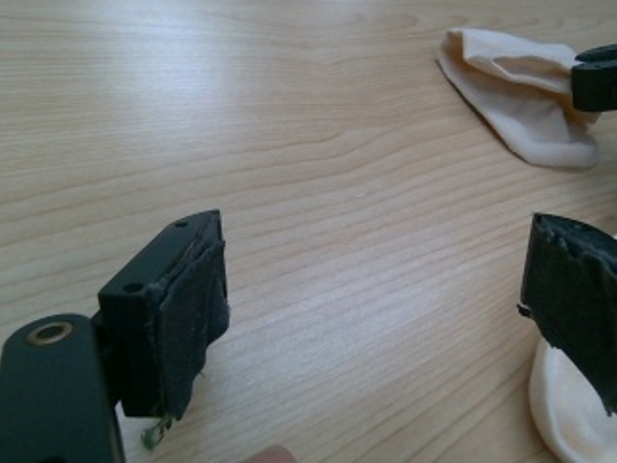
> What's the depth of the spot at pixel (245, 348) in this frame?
12.0 cm from the camera.
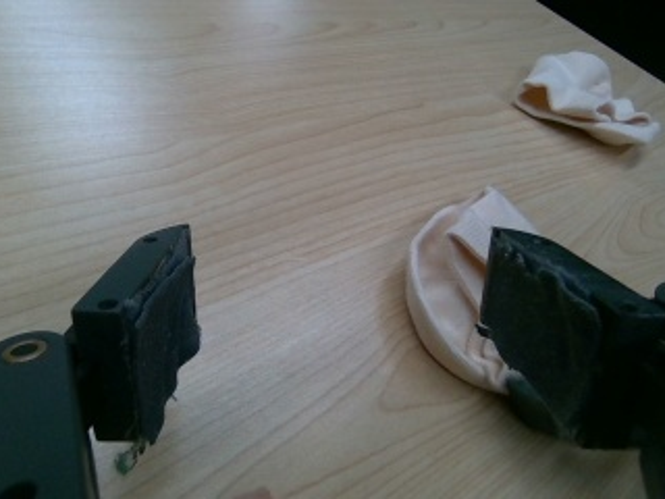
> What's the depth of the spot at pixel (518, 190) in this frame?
24.6 cm from the camera.
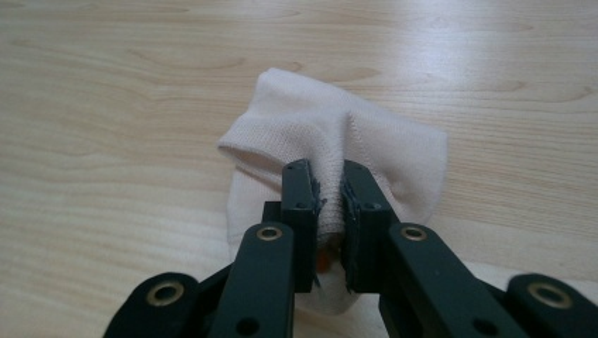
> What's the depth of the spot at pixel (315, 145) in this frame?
9.2 cm from the camera.
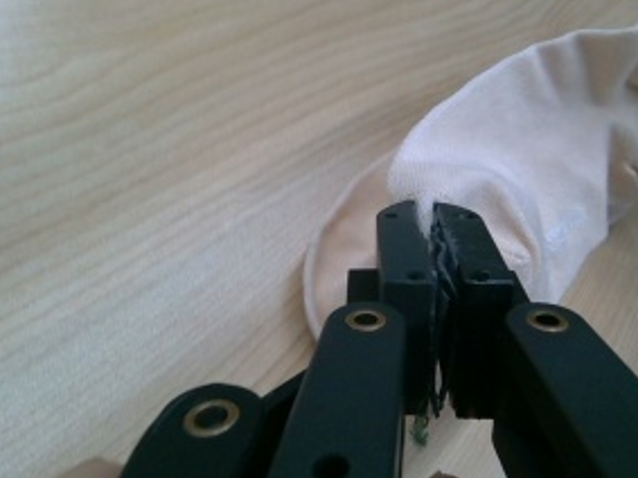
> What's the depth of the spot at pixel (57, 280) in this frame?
13.3 cm from the camera.
